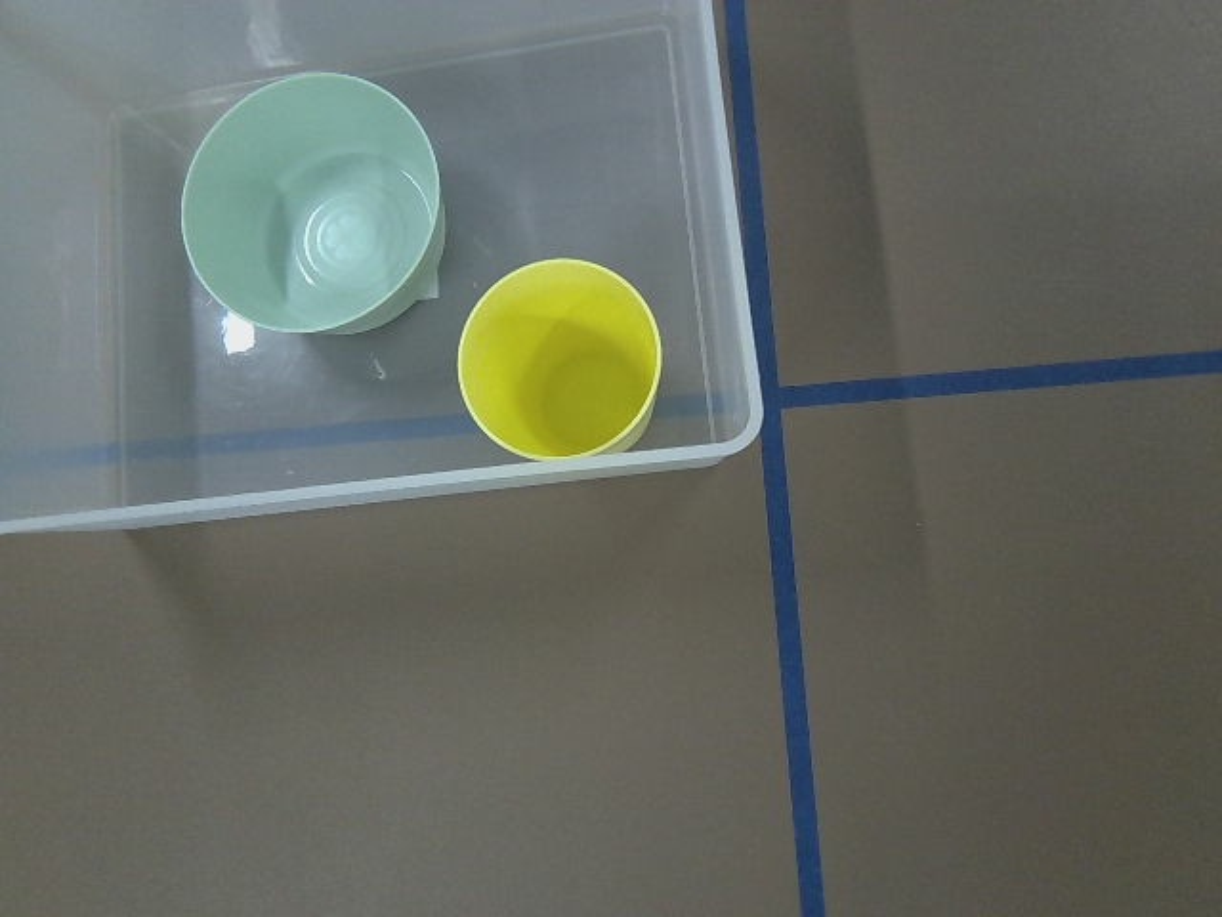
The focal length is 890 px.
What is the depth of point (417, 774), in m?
0.401
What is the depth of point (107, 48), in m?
0.421
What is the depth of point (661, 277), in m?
0.415
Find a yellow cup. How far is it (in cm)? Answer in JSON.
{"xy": [558, 360], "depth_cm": 40.9}
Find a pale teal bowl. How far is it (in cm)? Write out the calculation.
Location: (312, 201)
Edges: (313, 73), (313, 333)
Size in the image = 333 - 73 = 260 px
True size: about 11.7 cm
Distance from the camera = focal length * true size / size in the image = 890 * 11.7 / 260 = 40.0 cm
